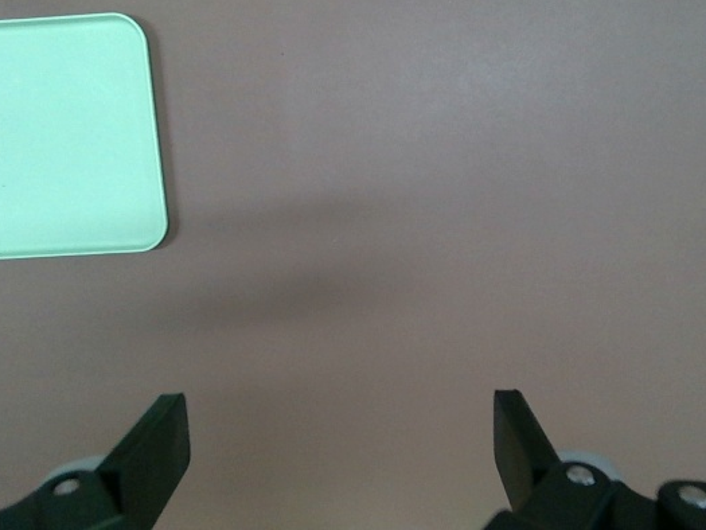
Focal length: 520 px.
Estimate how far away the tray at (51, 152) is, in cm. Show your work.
True size ≈ 26.8 cm
Edges: (42, 18), (55, 254)
Size in pixels = √((55 − 42)² + (254 − 18)²) = 236 px
Depth = focal length × true size ÷ size in pixels = 520 × 26.8 ÷ 236 = 59.1 cm
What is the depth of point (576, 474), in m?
0.103
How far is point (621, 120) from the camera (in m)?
0.566
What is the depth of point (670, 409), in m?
0.615
